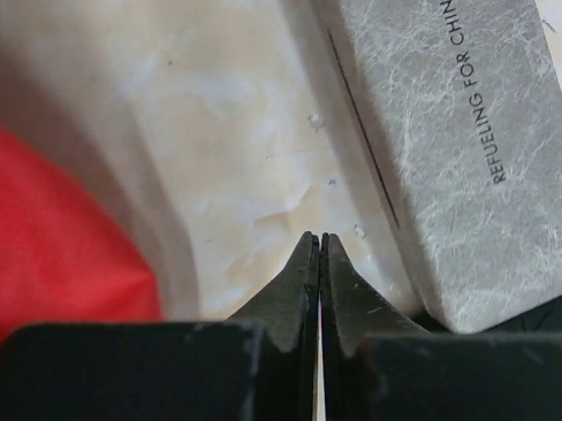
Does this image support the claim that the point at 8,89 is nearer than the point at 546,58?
No

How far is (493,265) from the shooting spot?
0.150 meters

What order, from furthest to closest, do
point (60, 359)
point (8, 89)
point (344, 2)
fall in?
point (8, 89)
point (344, 2)
point (60, 359)

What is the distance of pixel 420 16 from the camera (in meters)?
0.136

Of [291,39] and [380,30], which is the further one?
[291,39]

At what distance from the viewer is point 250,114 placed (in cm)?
17.1

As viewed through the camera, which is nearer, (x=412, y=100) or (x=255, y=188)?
(x=412, y=100)

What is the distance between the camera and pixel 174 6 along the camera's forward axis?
0.163m

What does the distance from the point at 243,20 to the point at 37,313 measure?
0.405ft

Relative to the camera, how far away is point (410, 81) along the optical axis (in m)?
0.139

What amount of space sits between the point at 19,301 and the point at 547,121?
18.4 cm

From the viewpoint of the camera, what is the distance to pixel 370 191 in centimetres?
17.8

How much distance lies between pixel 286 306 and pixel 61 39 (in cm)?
13.4

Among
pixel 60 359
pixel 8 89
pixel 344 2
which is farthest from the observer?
pixel 8 89

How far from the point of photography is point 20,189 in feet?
0.437

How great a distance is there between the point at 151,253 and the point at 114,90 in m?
0.062

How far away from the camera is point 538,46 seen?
14.0 centimetres

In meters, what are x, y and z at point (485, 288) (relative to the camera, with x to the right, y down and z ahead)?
(0.071, 0.027, 0.151)

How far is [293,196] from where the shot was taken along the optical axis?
0.578ft

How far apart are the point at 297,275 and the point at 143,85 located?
0.101 metres

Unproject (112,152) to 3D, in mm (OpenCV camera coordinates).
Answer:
(-62, -22, 170)

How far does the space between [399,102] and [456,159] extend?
0.088 feet

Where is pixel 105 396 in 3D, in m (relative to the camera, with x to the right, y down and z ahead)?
(-0.012, 0.013, 0.033)
